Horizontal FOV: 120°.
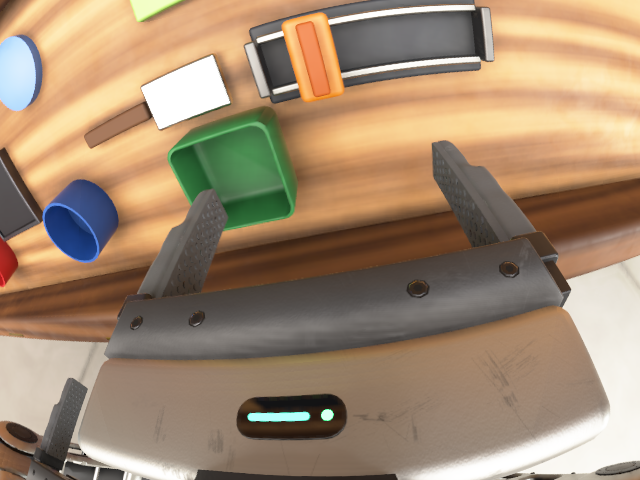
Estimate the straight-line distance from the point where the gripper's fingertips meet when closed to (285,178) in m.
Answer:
0.070

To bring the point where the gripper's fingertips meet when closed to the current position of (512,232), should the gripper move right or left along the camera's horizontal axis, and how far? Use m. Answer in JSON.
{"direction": "right", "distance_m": 0.056}

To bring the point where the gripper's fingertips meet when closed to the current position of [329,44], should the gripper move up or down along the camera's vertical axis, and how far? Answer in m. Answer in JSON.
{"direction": "up", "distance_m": 0.078}

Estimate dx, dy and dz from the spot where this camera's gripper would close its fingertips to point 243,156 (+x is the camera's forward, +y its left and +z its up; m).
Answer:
(0.094, 0.065, 0.040)

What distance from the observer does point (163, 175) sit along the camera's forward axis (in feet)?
0.840

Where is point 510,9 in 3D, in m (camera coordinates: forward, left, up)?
(0.156, -0.146, 0.177)

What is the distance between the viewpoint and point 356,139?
0.778ft

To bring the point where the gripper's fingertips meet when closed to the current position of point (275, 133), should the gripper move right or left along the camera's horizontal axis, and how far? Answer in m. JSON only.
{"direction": "left", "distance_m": 0.032}

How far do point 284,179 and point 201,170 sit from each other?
0.279ft

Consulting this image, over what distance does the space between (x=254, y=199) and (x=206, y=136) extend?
84mm

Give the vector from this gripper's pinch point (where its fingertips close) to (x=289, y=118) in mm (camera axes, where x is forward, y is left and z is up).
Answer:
(76, 25, 65)

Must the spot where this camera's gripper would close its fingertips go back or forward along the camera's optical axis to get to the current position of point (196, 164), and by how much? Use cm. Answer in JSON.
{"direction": "forward", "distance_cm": 8.7}

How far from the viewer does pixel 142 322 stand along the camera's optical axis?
7.0 cm

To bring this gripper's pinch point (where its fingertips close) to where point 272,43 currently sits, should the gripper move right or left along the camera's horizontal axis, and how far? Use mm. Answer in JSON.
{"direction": "left", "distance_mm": 33}

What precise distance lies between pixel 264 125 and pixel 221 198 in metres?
0.105

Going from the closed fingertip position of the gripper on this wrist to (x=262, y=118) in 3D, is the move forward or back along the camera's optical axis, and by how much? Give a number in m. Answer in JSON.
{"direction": "forward", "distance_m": 0.042}

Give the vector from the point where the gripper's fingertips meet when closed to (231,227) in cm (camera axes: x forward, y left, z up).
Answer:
(8.9, 7.2, -2.0)

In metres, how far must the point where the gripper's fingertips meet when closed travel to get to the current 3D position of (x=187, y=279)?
0.079

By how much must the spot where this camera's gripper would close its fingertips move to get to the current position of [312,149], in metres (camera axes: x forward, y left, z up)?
(0.093, 0.007, 0.044)

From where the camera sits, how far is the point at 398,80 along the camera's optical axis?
20.4cm
